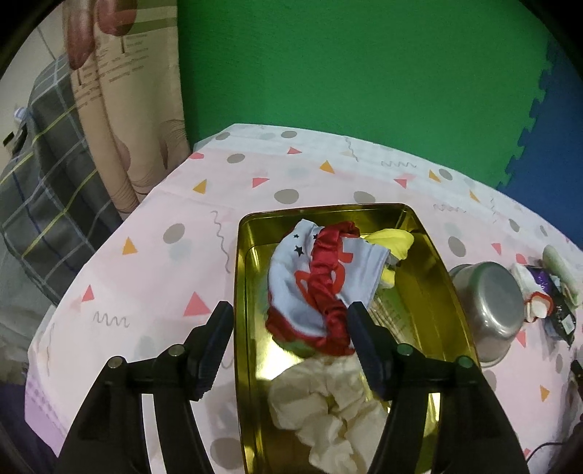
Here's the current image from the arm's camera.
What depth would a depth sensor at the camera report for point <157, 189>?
around 0.317 m
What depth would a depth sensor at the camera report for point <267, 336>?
around 0.179 m
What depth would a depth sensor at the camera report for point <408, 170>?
around 0.333 m
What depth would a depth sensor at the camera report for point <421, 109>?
around 0.301 m
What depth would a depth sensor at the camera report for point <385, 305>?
around 0.175 m
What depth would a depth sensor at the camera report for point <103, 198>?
around 0.494 m
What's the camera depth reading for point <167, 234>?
around 0.256 m
